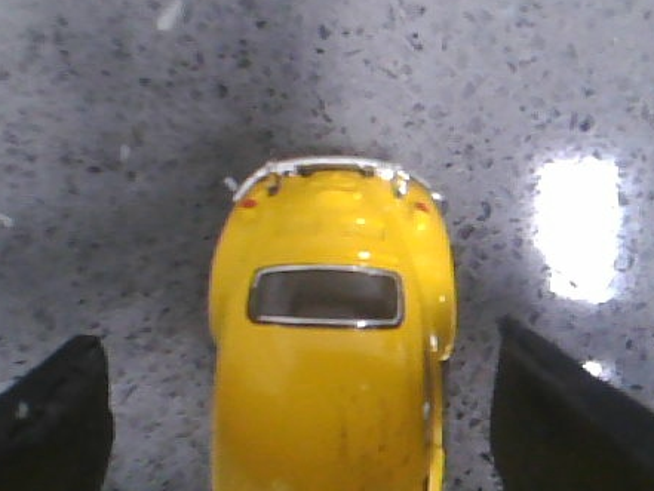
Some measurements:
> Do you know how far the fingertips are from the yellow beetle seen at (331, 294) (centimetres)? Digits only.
2.1
